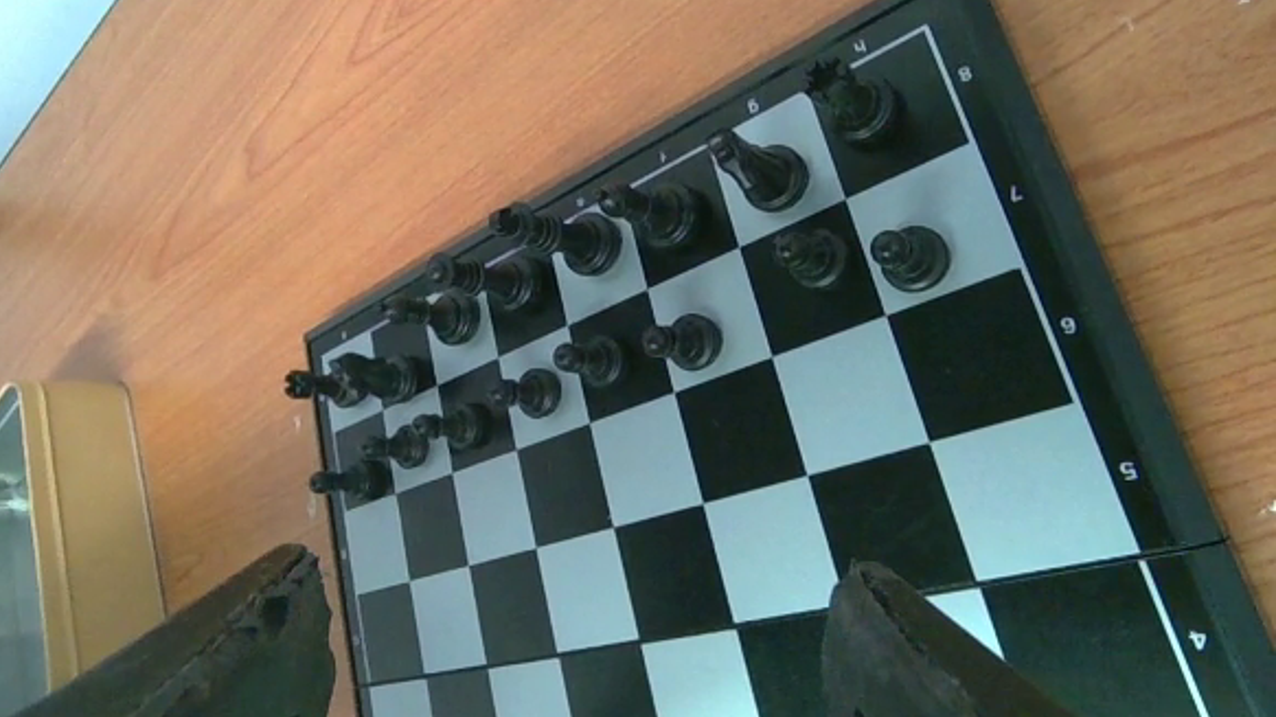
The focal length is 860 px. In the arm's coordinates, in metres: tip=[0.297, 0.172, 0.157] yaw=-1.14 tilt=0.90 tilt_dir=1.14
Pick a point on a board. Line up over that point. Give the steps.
Board: at (586, 595)
Where the gripper would land: (952, 507)
Offset right in the image ≈ -0.106 m
Offset up in the image ≈ -0.030 m
Image right, in the arm's axes = (cos(yaw), sin(yaw)) = (cos(-1.14), sin(-1.14)) = (0.418, -0.909)
Image up, in the arm's axes = (-sin(yaw), cos(yaw)) = (0.909, 0.418)
Move = offset right × image right + offset up × image up = -0.106 × (0.418, -0.909) + (-0.030) × (0.909, 0.418) = (-0.072, 0.084) m
New position = tip + move = (0.297, 0.172) + (-0.072, 0.084) = (0.225, 0.256) m
Distance to move = √((-0.072)² + 0.084²) = 0.111 m
Lined up before the move (within 0.02 m)? 0.111 ≥ 0.02, so no
